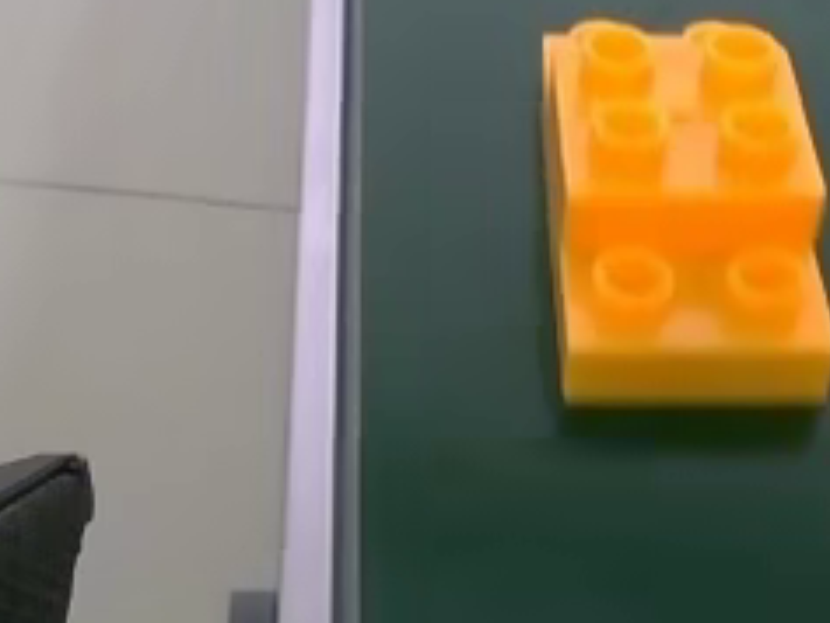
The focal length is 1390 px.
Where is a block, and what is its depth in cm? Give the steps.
Location: (688, 208)
Edge pixels: (553, 222), (823, 208)
Size in the image = sqrt((823 - 553)^2 + (222 - 208)^2) = 270 px
Real size ≈ 3.0 cm
Depth = focal length * real size / size in the image = 1390 * 3.0 / 270 = 15.4 cm
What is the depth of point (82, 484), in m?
0.104
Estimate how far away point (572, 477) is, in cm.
14.9
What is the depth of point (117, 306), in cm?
27.0
